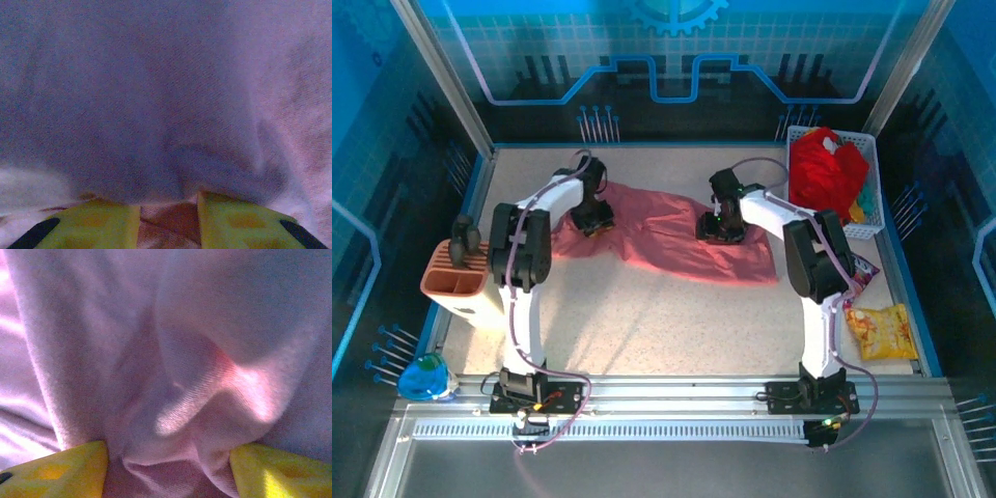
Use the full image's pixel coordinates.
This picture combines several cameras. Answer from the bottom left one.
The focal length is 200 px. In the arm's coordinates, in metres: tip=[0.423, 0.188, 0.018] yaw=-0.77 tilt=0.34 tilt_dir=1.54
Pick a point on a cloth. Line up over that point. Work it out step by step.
Cloth: at (176, 420)
Going straight down, the gripper lands at: (169, 451)
Offset right in the image ≈ 0.005 m
Offset up in the image ≈ 0.020 m
Image right, in the arm's axes = (cos(yaw), sin(yaw)) = (cos(-0.77), sin(-0.77)) = (0.718, -0.696)
Image up, in the arm's axes = (-sin(yaw), cos(yaw)) = (0.696, 0.718)
Move = offset right * image right + offset up * image up = 0.005 * (0.718, -0.696) + 0.020 * (0.696, 0.718) = (0.018, 0.011) m
Target = tip + move = (0.423, 0.188) + (0.018, 0.011) = (0.441, 0.199) m
Distance to move = sqrt(0.018^2 + 0.011^2) = 0.021 m
Lined up to begin with (within 0.02 m)? 0.021 >= 0.02, so no
